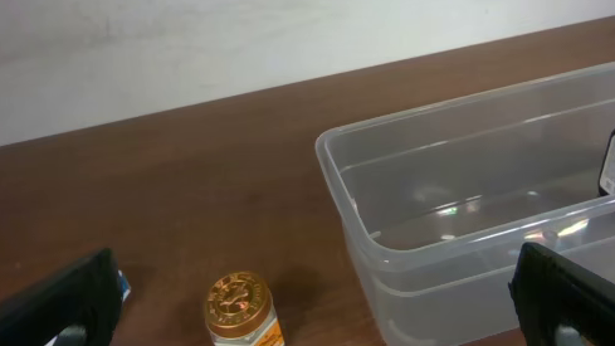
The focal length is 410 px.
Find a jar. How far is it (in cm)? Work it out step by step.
Pixel: (242, 323)
Edges: (206, 324), (271, 306)
Apparent size = √((271 − 206)² + (324 − 306)²) = 67 px
Real size ≈ 3.8 cm
Depth = focal length × real size / apparent size = 410 × 3.8 / 67 = 23.3 cm
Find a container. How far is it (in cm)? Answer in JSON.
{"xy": [460, 176], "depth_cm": 34.0}
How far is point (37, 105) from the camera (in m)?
0.57
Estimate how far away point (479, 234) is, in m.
0.20
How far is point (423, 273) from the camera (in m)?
0.20
